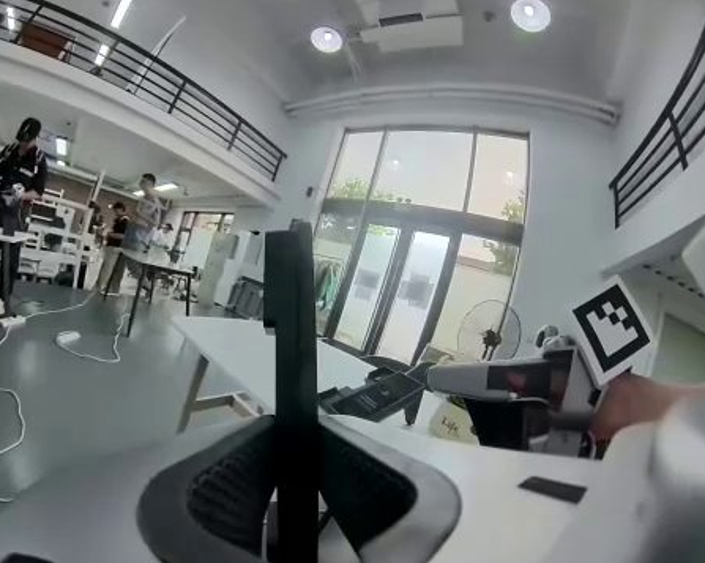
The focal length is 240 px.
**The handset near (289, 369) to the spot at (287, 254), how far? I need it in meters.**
approximately 0.05 metres

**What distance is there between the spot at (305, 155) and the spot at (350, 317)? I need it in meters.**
approximately 3.62 metres

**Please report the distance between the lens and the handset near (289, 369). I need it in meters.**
approximately 0.09 metres

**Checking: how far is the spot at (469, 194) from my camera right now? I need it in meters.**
approximately 3.81 metres

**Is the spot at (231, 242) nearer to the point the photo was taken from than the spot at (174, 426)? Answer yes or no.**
no

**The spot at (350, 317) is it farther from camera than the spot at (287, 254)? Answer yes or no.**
yes

